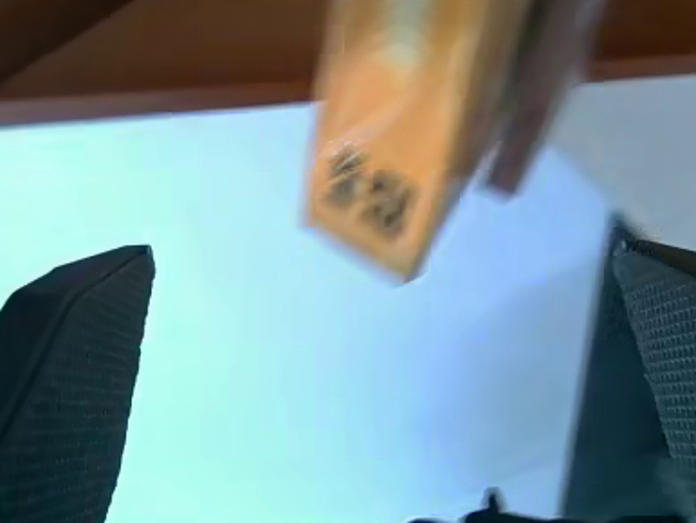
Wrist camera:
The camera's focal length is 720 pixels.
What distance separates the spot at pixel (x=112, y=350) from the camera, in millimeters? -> Roughly 90 millimeters
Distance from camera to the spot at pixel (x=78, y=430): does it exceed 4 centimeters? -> Yes
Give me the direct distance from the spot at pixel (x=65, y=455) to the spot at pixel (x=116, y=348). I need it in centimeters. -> Roughly 2 centimeters
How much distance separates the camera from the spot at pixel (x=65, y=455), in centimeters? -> Roughly 7 centimeters
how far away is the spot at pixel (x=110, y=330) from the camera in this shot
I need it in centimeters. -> Roughly 9 centimeters
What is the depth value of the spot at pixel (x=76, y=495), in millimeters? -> Roughly 77 millimeters
